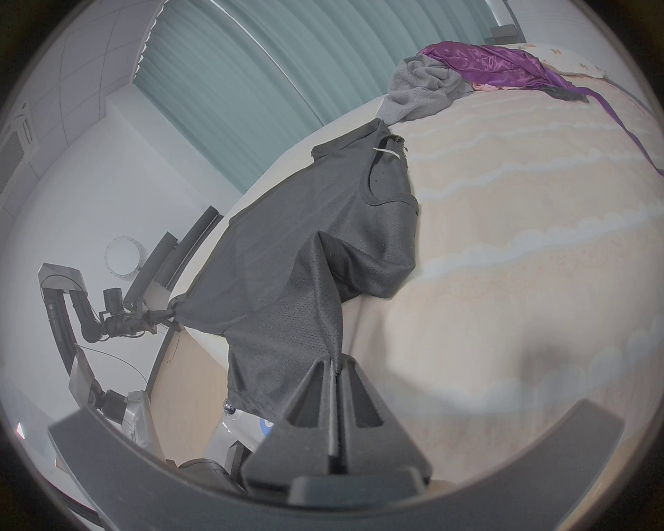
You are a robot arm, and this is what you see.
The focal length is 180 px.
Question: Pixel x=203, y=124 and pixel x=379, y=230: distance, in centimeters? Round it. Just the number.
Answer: 274

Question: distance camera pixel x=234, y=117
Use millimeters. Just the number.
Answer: 1459

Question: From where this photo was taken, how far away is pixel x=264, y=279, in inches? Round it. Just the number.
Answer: 8

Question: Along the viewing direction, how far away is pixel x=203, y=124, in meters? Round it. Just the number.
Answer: 1.54

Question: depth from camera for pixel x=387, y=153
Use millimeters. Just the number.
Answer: 206

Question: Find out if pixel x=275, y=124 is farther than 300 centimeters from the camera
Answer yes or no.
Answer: no

